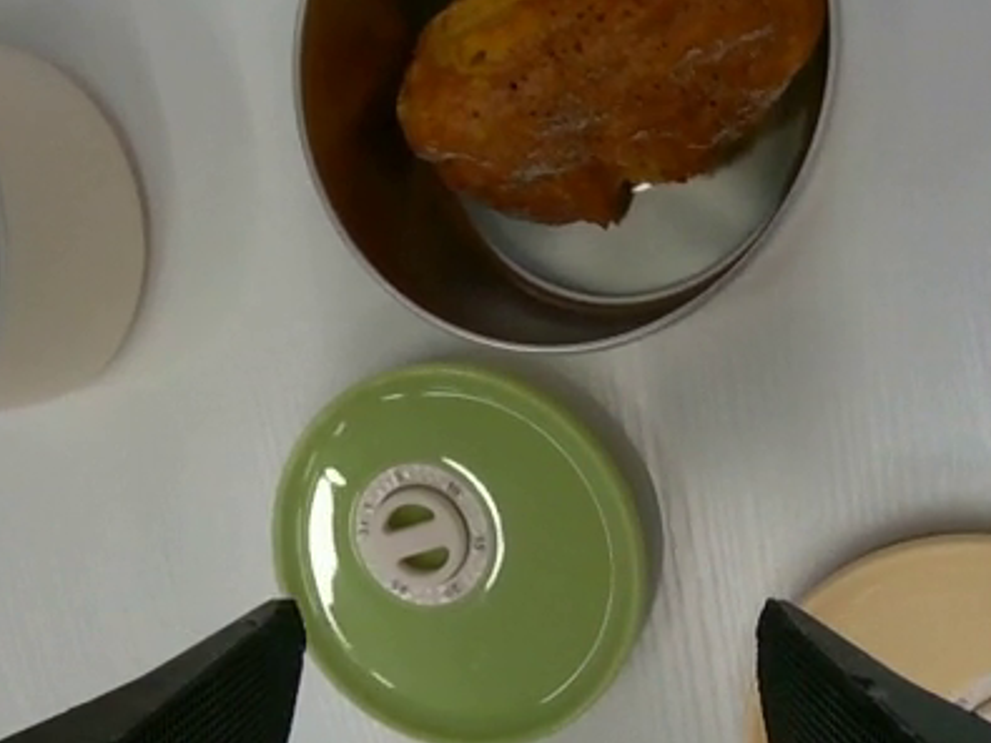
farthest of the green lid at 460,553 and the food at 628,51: the green lid
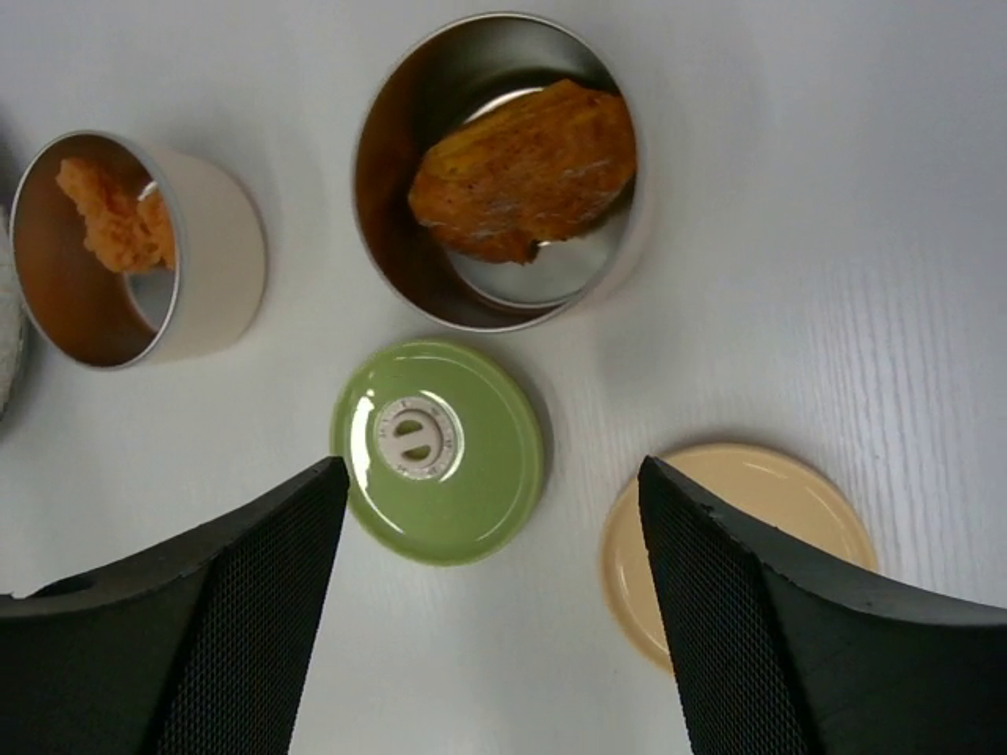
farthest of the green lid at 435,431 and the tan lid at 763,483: the green lid
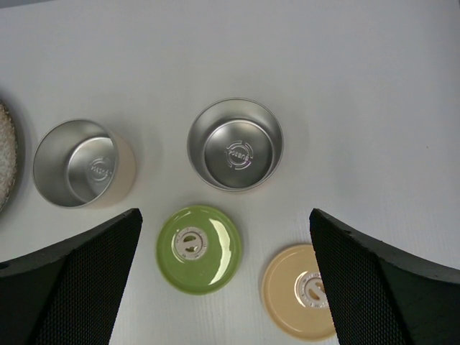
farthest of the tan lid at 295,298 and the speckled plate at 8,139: the speckled plate
